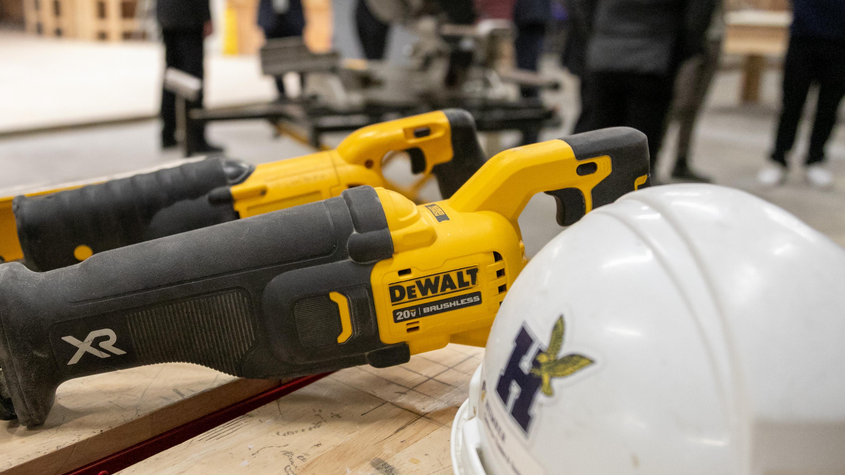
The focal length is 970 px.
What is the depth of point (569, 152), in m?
1.74
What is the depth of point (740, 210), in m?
1.43
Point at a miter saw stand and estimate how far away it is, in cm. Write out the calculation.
Location: (401, 87)
Edge pixels: (188, 115), (556, 81)
Size in pixels = √((556 - 188)² + (115 - 81)²) = 370 px
True size ≈ 132.7 cm
Distance from the camera = focal length × true size / size in pixels = 970 × 132.7 / 370 = 347.9 cm
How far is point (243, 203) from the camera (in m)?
2.00
